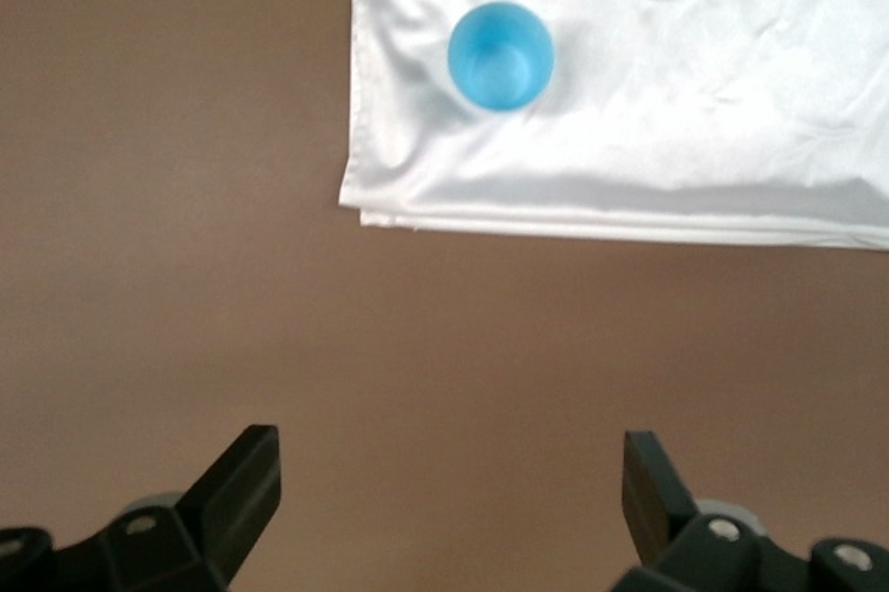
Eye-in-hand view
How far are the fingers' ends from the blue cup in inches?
15.1 inches.
